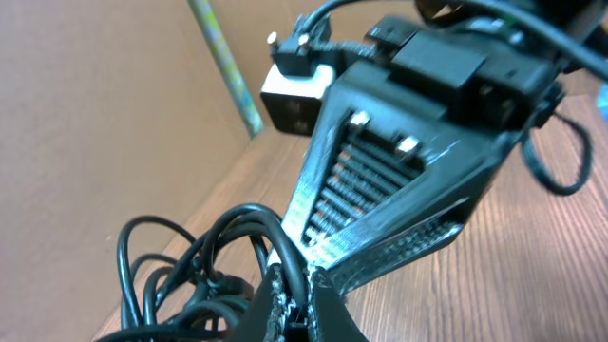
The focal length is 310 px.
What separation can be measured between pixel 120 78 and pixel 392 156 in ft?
2.093

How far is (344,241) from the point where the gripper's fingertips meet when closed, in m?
0.019

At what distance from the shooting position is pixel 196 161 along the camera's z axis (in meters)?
0.754

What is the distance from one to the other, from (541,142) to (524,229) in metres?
0.217

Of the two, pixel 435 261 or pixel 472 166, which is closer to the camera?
pixel 472 166

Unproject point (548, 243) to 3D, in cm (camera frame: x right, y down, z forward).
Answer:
(32.5, 9.6, 40.7)

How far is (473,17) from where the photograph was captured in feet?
0.455

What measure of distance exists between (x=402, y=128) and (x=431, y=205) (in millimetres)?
28

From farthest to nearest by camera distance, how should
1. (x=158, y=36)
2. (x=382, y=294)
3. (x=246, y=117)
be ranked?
(x=246, y=117) → (x=158, y=36) → (x=382, y=294)

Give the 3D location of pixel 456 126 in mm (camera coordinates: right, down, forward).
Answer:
(49, -15, 100)

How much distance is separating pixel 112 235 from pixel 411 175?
62.8cm

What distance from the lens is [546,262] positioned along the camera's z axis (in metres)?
0.389

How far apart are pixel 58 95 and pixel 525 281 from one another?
0.737m

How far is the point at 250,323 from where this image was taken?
60 mm

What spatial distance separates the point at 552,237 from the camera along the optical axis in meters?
0.410

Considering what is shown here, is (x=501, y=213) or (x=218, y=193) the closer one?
(x=501, y=213)

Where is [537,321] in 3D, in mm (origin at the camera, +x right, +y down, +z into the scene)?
(261, 169, 343)

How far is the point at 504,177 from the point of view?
0.516 m

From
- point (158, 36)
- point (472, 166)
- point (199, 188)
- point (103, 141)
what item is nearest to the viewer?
point (472, 166)

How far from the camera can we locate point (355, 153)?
0.116 meters

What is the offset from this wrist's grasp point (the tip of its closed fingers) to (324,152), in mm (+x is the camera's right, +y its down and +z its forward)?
(8, -41, 19)

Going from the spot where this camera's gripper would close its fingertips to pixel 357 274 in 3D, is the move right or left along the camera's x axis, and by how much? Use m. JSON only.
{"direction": "right", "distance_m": 0.023}

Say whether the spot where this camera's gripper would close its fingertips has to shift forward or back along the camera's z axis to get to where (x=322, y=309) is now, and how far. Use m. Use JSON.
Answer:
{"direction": "back", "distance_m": 0.029}

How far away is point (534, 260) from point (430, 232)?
0.366 metres

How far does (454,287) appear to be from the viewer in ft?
1.323

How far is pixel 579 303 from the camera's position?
345mm

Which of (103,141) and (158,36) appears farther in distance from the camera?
(158,36)
